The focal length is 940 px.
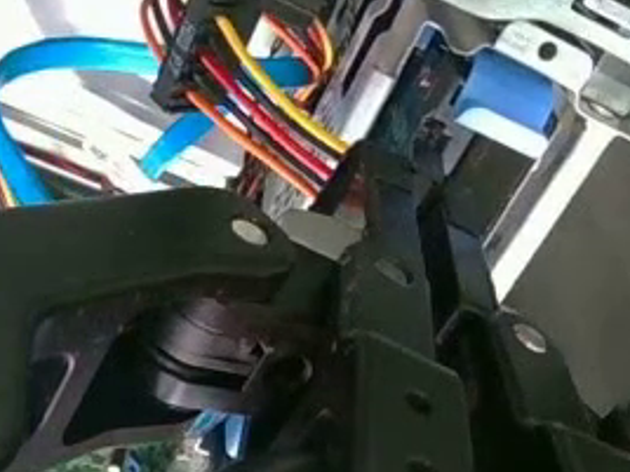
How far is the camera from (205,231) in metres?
0.11

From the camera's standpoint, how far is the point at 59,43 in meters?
0.19

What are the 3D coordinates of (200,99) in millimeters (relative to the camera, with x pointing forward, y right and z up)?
(161, -19, 23)

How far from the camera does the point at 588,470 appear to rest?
0.09 meters

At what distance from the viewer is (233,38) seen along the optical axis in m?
0.16

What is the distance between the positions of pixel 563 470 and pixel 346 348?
0.03 meters

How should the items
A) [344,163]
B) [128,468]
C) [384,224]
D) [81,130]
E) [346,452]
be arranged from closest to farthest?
[346,452] < [384,224] < [344,163] < [81,130] < [128,468]

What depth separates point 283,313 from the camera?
4.35 inches

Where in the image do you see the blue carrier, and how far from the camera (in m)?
(480,97), 0.161 m

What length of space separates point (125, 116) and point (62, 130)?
0.02 metres

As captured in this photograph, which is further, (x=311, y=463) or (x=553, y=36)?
(x=553, y=36)

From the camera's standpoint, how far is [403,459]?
0.08m

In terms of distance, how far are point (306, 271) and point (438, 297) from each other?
1.03 inches

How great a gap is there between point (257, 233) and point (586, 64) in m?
0.07

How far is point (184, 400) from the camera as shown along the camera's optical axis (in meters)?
0.11

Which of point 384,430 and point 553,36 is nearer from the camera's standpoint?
point 384,430

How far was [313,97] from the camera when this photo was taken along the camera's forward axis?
230 mm

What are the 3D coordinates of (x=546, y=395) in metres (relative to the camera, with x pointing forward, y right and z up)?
(0.113, 0.028, -0.020)
